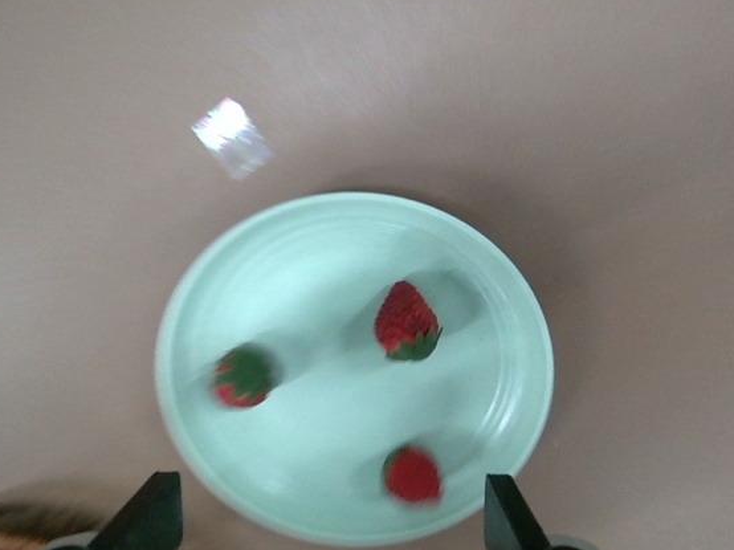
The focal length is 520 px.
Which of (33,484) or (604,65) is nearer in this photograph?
(604,65)

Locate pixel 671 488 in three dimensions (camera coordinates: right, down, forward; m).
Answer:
(0.184, 0.129, 0.304)

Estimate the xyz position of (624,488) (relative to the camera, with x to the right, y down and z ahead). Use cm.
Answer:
(15.6, 12.9, 30.5)

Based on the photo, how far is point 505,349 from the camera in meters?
0.265

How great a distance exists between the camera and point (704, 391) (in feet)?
0.934

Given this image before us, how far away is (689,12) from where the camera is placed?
22.9 centimetres

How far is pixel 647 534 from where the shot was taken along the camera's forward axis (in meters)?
0.315

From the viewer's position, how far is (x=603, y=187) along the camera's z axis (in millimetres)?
252

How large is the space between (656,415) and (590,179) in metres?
0.144

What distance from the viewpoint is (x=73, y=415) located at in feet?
0.966

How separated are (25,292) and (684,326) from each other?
13.93 inches

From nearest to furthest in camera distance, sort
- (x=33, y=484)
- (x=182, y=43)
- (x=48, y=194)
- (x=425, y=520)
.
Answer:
(x=182, y=43) → (x=48, y=194) → (x=425, y=520) → (x=33, y=484)

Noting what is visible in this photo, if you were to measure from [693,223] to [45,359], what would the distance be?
13.90 inches

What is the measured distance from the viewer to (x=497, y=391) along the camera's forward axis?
0.274 m

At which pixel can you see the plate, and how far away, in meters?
(355, 363), 0.275 meters

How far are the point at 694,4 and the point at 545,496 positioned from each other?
0.881 ft

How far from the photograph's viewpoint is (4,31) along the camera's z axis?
235 millimetres

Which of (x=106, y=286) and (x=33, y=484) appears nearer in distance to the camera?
(x=106, y=286)
